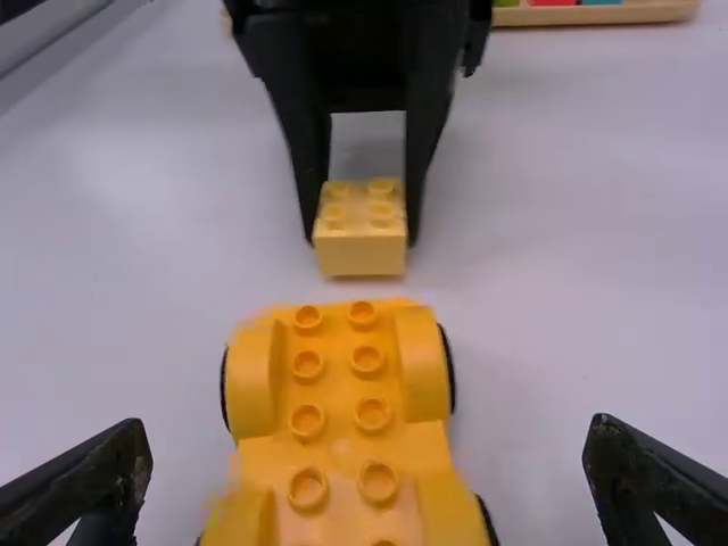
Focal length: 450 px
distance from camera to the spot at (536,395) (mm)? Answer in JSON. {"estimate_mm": 136}
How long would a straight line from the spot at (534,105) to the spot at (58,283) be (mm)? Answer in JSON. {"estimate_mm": 261}
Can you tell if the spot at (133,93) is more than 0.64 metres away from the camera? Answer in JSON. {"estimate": false}
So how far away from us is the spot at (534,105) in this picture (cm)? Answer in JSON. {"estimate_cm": 26}
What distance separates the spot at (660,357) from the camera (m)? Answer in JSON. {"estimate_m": 0.14}
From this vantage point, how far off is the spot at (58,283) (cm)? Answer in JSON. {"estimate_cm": 18}
